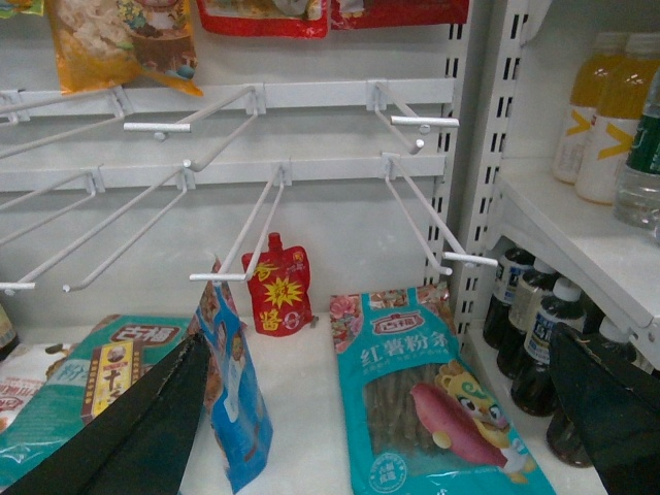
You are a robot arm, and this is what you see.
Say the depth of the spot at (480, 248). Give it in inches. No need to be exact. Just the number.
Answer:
27
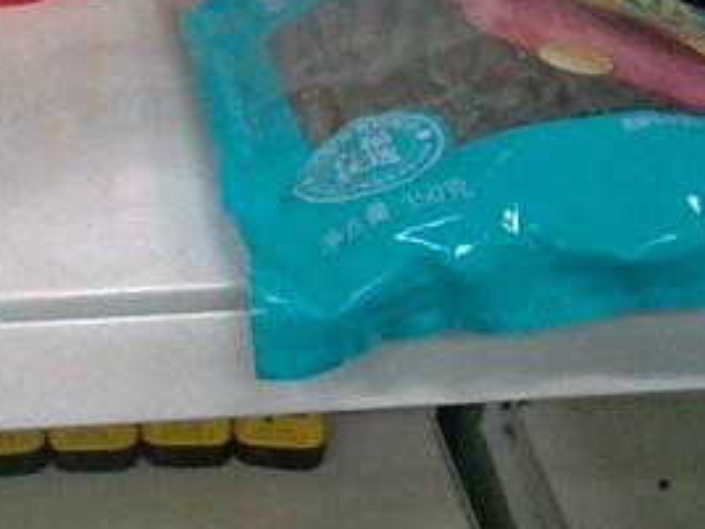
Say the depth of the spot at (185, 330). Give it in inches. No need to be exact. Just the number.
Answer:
11
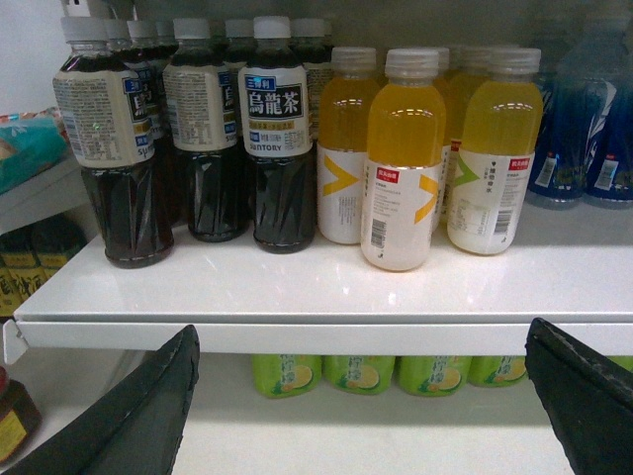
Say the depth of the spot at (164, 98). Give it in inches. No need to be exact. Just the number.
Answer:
15
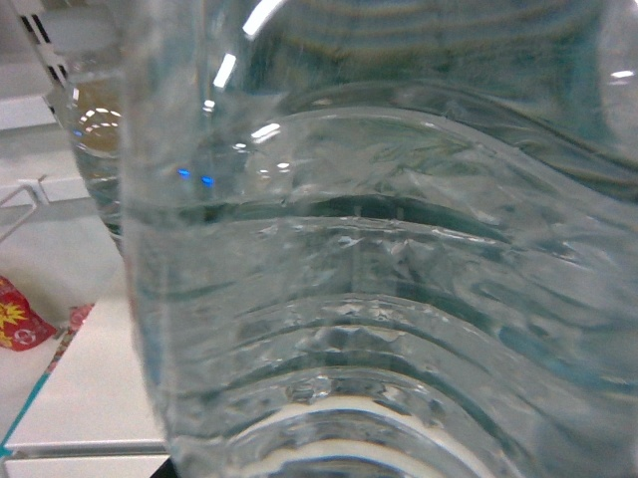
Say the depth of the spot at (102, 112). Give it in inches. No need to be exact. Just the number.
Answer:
9
